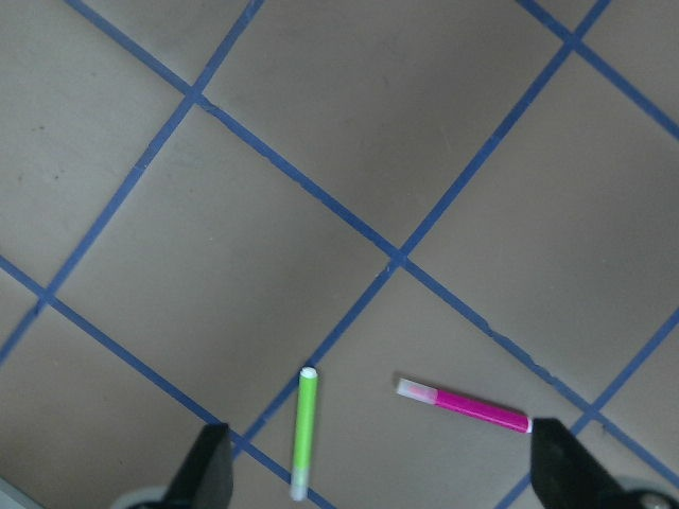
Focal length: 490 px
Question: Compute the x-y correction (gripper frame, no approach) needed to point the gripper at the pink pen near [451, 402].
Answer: right: 9.0 centimeters, then down: 11.4 centimeters

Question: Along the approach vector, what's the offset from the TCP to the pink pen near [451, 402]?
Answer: 29.4 centimeters

